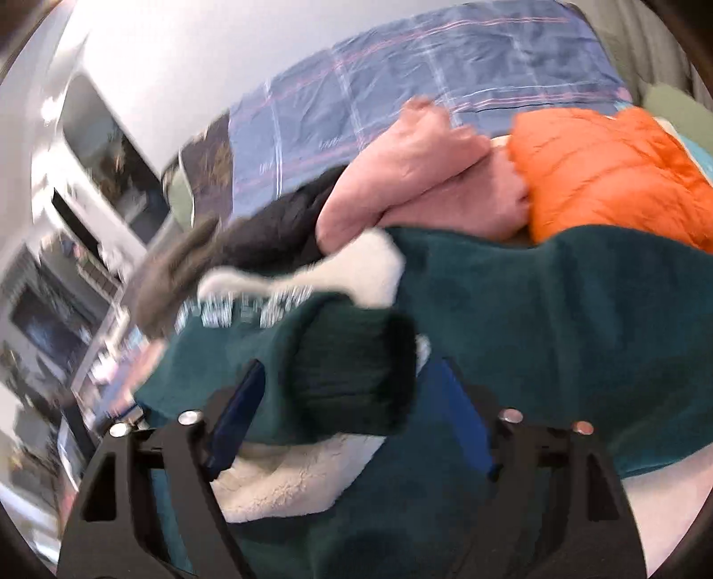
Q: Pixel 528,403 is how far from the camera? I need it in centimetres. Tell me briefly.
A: In camera coordinates, pixel 528,403 has a depth of 12.9 centimetres.
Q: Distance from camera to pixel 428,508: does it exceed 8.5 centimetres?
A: Yep
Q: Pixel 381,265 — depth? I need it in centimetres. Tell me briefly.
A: From the lens, pixel 381,265 is about 21.5 centimetres away.
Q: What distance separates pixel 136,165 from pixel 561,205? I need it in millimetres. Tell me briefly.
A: The vector from pixel 136,165 to pixel 561,205 has a length of 3411 millimetres.
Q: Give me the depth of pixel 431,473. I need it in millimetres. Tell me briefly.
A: Pixel 431,473 is at a depth of 138 millimetres.
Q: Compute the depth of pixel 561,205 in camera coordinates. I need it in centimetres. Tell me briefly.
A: Along the camera's viewing axis, pixel 561,205 is 16.1 centimetres out.
